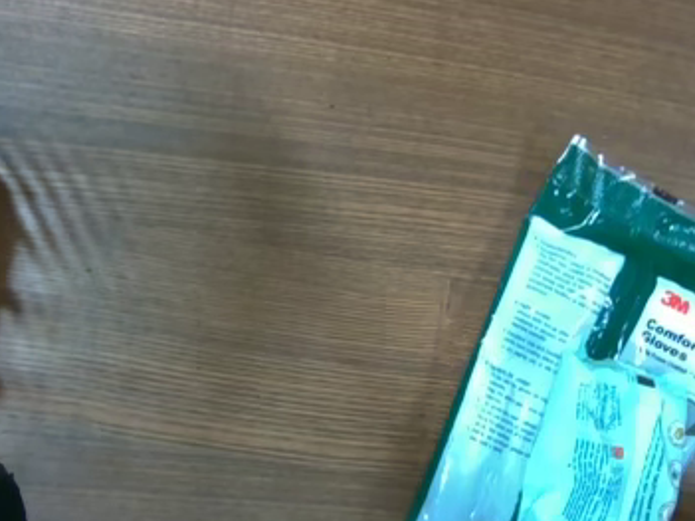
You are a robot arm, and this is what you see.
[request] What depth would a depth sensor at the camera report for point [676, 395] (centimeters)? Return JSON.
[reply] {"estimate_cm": 30.2}
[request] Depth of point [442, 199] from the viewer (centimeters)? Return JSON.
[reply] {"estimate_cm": 32.7}
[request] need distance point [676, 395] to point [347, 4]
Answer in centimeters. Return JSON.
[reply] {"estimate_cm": 25.6}
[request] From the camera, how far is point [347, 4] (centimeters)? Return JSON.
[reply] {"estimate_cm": 33.3}
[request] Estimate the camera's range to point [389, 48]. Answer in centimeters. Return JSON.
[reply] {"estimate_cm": 33.3}
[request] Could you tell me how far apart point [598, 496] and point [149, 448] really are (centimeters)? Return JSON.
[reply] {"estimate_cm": 20.5}
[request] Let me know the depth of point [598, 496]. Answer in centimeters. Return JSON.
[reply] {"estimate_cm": 27.4}
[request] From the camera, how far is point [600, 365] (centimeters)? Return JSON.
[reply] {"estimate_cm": 29.3}
